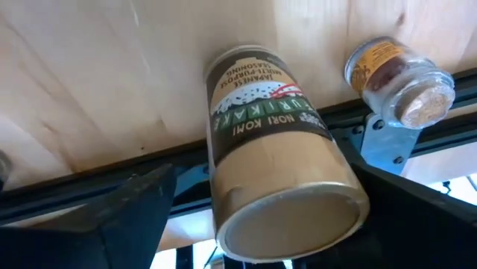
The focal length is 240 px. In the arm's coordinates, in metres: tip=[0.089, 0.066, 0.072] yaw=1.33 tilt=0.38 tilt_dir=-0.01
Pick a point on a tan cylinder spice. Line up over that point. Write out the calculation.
Tan cylinder spice: pixel (291, 205)
Where the gripper would land: (260, 175)
Error right in the picture ≈ 0.004 m
Error up in the picture ≈ 0.016 m (measured parallel to the ground, though from here the point appears below the landing spot)
Picture right, in the arm's axes = (cos(yaw), sin(yaw)) = (cos(1.33), sin(1.33)) = (0.238, 0.971)
Picture up, in the arm's axes = (-sin(yaw), cos(yaw)) = (-0.971, 0.238)
Move = error right * picture right + error up * picture up = 0.004 * (0.238, 0.971) + 0.016 * (-0.971, 0.238) = (-0.015, 0.008) m
Target = tip + move = (0.089, 0.066) + (-0.015, 0.008) = (0.074, 0.074) m
Distance to move = sqrt((-0.015)^2 + 0.008^2) = 0.017 m
Lined up before moving (within 0.02 m)? 0.017 < 0.02, so yes
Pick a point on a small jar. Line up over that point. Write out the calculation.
Small jar: pixel (405, 88)
Where the gripper would land: (260, 175)
Error right in the picture ≈ 0.085 m
Error up in the picture ≈ 0.018 m
Picture right, in the arm's axes = (cos(yaw), sin(yaw)) = (cos(1.33), sin(1.33)) = (0.238, 0.971)
Picture up, in the arm's axes = (-sin(yaw), cos(yaw)) = (-0.971, 0.238)
Move = error right * picture right + error up * picture up = 0.085 * (0.238, 0.971) + 0.018 * (-0.971, 0.238) = (0.003, 0.087) m
Target = tip + move = (0.089, 0.066) + (0.003, 0.087) = (0.092, 0.153) m
Distance to move = sqrt(0.003^2 + 0.087^2) = 0.087 m
Lined up before moving (within 0.02 m)? 0.087 >= 0.02, so no
